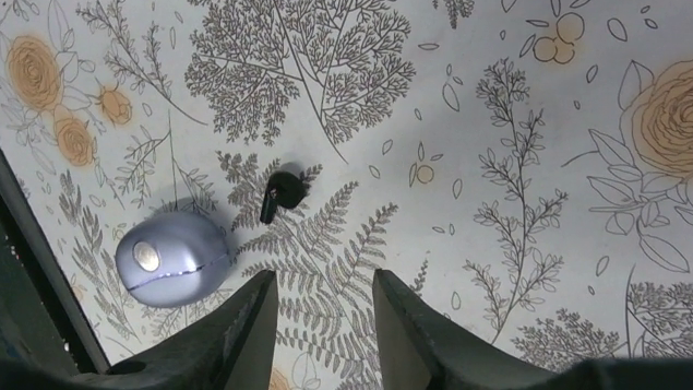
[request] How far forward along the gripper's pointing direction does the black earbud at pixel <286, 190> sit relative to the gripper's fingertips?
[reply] 66 millimeters from the fingertips.
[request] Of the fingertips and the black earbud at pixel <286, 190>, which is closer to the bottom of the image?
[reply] The fingertips are closer to the bottom edge than the black earbud at pixel <286, 190>.
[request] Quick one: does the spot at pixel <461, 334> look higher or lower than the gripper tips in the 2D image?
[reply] The spot at pixel <461, 334> is lower in the 2D image.
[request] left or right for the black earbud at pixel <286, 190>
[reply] Confirmed: left.
